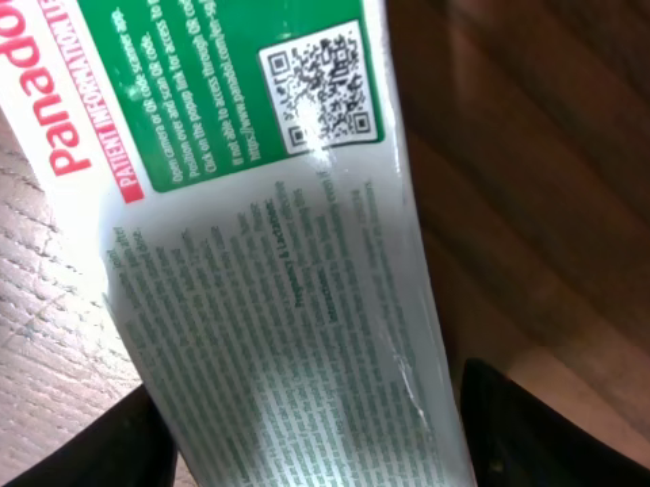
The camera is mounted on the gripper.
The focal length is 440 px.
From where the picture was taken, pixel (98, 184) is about 0.061 meters away.
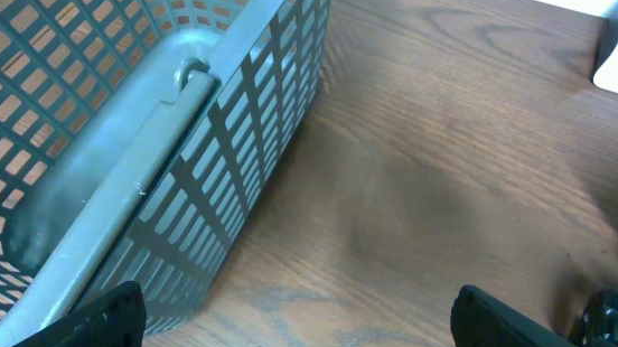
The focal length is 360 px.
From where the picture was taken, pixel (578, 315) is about 0.362 meters away.
